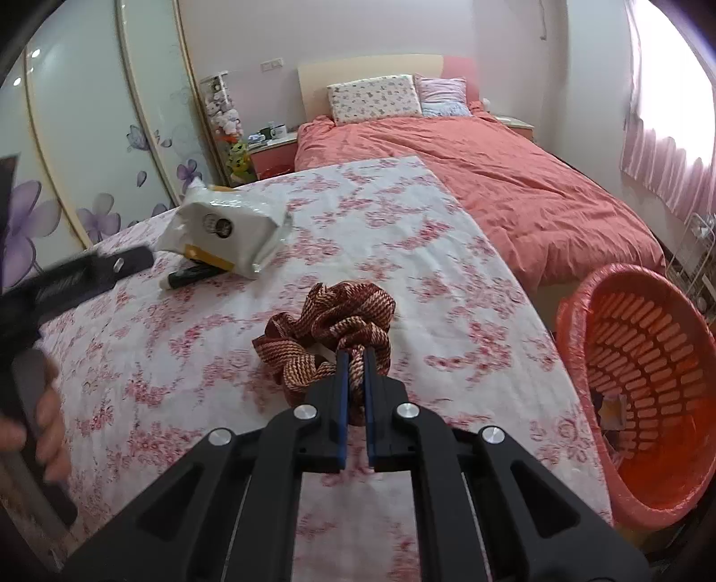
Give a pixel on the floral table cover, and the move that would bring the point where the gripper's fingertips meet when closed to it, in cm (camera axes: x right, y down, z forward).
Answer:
(402,233), offset (4.2, -9.3, 12.6)

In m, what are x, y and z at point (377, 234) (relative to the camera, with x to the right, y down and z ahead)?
(0.020, -0.056, 0.258)

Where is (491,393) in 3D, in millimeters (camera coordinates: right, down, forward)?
(78, 58, 139)

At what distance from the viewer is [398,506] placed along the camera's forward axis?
0.341ft

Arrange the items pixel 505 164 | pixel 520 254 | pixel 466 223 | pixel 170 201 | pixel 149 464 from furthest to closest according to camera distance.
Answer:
pixel 170 201, pixel 505 164, pixel 520 254, pixel 466 223, pixel 149 464

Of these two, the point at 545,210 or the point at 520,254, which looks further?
the point at 545,210

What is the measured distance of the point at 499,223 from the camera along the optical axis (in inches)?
26.09

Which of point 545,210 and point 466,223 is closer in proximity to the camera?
point 466,223

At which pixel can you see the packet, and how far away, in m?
(228,228), 0.214 m

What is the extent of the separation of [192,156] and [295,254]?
2.130m

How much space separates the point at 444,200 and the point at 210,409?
0.991ft

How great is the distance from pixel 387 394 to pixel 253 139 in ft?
7.492

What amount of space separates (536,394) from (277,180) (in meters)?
0.439

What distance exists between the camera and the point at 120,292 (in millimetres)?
262

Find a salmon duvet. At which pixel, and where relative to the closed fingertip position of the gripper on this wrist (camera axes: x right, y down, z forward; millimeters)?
(515,188), offset (578, -417, 705)

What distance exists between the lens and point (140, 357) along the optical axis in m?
0.185

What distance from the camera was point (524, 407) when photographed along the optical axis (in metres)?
0.127

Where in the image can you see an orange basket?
[644,375]

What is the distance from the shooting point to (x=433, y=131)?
1460 mm

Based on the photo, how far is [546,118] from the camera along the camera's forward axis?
195.7cm

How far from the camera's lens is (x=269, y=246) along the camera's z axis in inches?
9.09
